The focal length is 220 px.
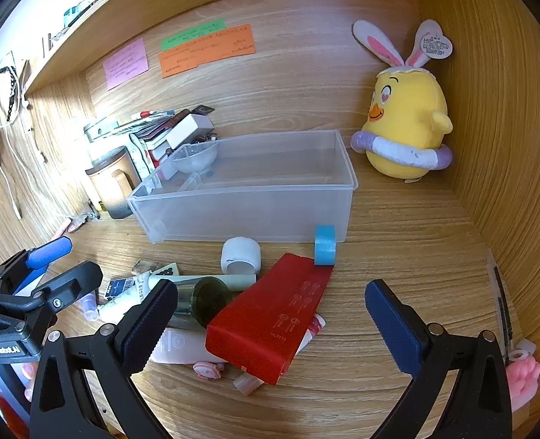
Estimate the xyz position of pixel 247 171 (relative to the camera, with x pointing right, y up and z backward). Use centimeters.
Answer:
(-3.8, 8.0, -36.1)

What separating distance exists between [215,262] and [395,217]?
223mm

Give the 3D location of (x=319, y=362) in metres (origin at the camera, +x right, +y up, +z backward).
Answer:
(0.037, -0.107, -0.139)

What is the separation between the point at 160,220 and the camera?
0.248m

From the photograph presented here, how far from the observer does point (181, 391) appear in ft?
0.420

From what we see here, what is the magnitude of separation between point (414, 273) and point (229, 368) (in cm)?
18.8

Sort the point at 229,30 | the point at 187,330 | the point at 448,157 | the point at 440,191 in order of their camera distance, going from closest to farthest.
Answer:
the point at 187,330 < the point at 448,157 < the point at 440,191 < the point at 229,30

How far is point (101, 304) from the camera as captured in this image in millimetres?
201

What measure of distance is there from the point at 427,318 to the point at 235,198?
20.9 centimetres

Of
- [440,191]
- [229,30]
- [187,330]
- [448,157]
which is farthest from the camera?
[229,30]

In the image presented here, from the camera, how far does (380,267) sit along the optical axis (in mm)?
195

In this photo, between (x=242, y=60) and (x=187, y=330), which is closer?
(x=187, y=330)

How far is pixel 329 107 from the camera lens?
1.209 feet

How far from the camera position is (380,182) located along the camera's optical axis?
306 millimetres

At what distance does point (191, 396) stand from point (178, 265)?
0.151m

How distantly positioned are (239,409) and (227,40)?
0.510m

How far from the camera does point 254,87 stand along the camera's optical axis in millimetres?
368

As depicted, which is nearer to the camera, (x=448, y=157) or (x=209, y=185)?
(x=448, y=157)

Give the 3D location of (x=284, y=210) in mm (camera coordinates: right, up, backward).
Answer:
(14, 8, -211)

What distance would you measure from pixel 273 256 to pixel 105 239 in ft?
0.981

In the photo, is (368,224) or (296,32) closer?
(368,224)

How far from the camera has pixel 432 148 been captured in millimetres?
226

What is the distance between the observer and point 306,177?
34.1cm
